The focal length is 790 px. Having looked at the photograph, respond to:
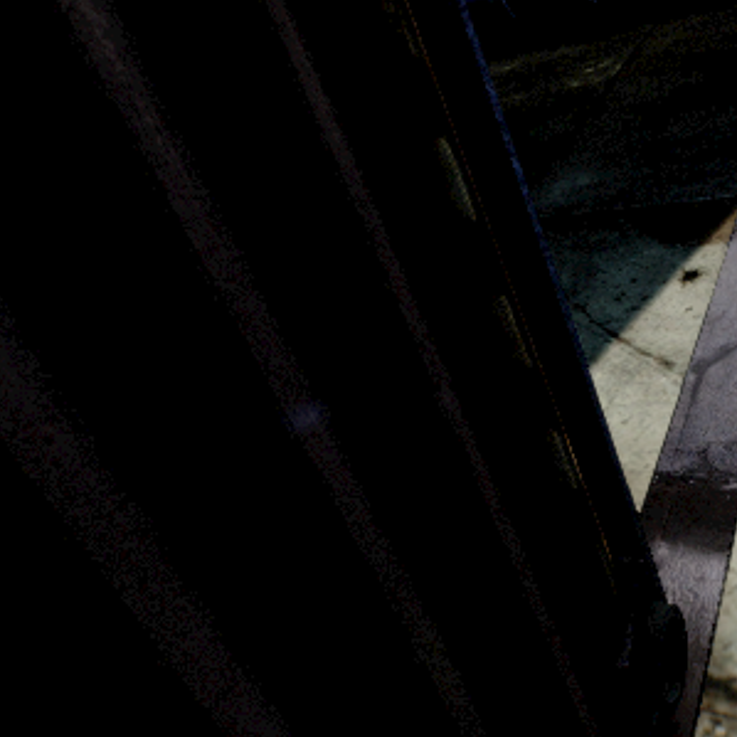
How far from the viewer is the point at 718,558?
3864 millimetres

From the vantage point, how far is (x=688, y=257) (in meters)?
6.13

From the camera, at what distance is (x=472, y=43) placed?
223cm

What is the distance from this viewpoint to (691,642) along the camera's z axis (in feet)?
11.8

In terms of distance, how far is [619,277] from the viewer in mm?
6314

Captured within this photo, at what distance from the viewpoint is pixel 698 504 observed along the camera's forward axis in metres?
4.16

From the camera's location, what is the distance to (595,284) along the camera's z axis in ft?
20.9

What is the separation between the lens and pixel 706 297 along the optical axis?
5625 mm

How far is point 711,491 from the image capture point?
4187 mm
